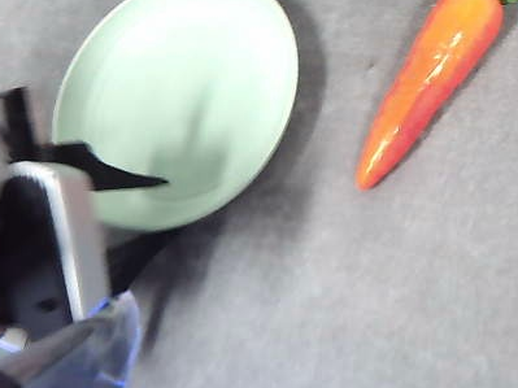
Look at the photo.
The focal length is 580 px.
Q1. What is the two-direction offset between the gripper axis and the carrot at x=431, y=74? Round it.
A1. Right 5 centimetres, then up 2 centimetres

Q2. Quick check: fingertips to the carrot at x=431, y=74, along the approach axis, how far? Round it.
A2. 23 centimetres

